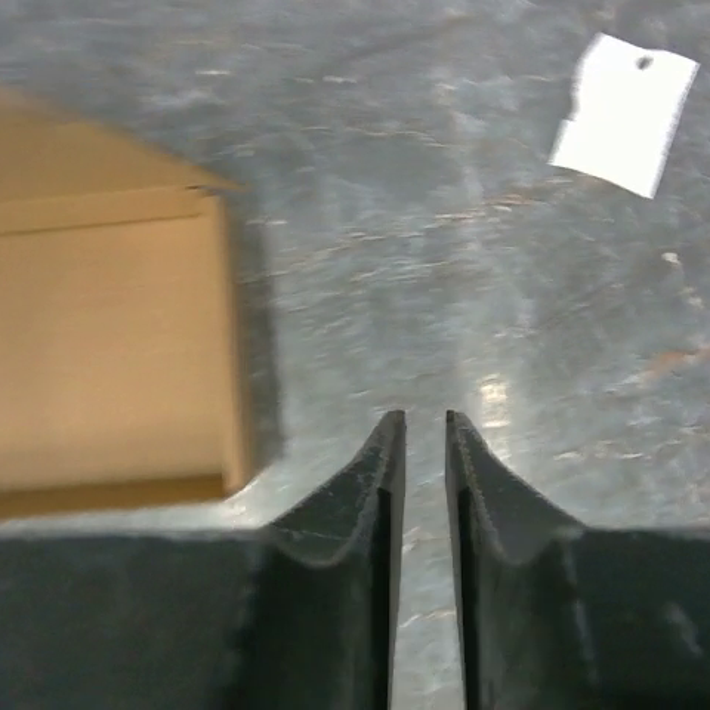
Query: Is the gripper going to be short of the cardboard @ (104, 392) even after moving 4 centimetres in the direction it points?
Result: yep
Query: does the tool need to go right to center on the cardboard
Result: nope
